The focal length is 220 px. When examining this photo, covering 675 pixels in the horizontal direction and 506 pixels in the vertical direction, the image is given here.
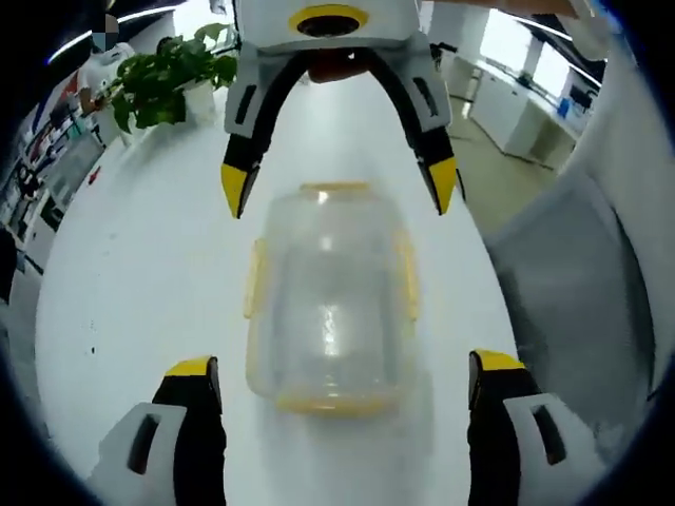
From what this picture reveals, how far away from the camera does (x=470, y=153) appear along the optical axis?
68.47 inches

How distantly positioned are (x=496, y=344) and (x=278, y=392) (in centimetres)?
22.9

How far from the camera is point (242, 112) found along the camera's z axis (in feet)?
0.356

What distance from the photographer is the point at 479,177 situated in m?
1.566

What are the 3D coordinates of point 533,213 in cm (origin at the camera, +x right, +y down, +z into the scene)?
(23.2, -4.9, 19.6)

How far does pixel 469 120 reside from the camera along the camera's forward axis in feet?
7.084

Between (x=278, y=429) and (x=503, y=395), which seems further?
(x=278, y=429)

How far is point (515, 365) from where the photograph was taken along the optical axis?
0.230 ft

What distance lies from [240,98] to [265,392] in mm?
231

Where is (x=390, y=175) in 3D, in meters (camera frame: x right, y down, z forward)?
(0.070, -0.115, 0.308)

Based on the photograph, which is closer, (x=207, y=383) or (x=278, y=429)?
(x=207, y=383)

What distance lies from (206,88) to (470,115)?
119.82 inches

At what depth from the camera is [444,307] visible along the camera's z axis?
0.698 ft

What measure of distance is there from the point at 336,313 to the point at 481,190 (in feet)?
5.865

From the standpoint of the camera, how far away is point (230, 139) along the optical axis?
0.120 m

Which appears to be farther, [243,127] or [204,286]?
[204,286]

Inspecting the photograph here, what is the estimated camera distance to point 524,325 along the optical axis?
8.20 inches
